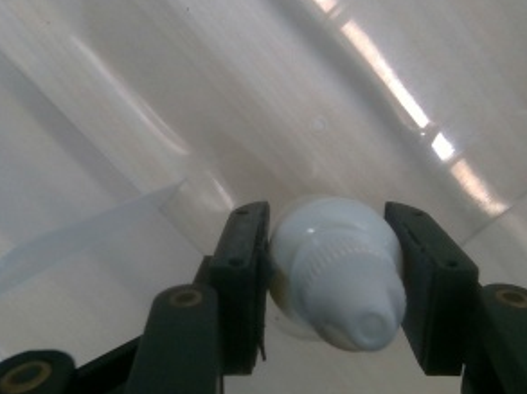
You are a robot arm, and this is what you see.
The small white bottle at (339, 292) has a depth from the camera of 3in.
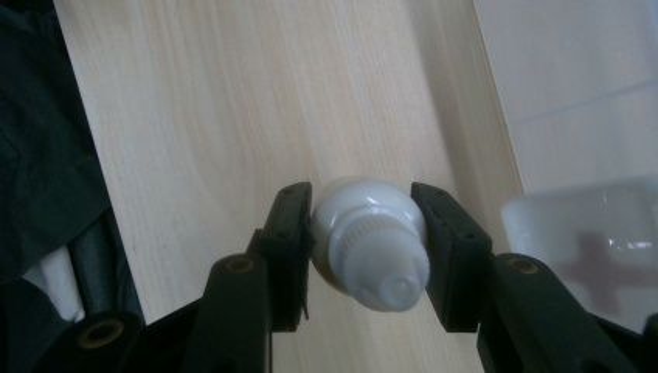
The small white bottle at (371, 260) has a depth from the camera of 3in.
